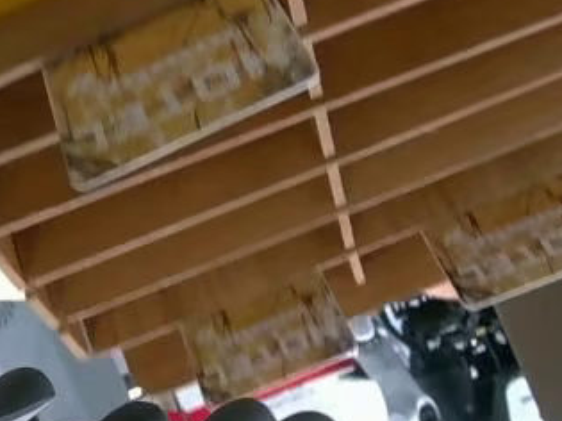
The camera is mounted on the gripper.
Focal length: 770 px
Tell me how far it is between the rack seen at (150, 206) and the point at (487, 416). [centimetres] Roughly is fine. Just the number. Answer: 203
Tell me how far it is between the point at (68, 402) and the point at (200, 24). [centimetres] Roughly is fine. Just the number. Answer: 143
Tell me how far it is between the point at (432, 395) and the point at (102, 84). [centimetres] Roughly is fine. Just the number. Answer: 205
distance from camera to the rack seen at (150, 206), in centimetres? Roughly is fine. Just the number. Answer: 23
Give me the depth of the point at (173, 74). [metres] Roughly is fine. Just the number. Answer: 0.16
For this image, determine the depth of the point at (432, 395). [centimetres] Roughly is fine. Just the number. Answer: 211
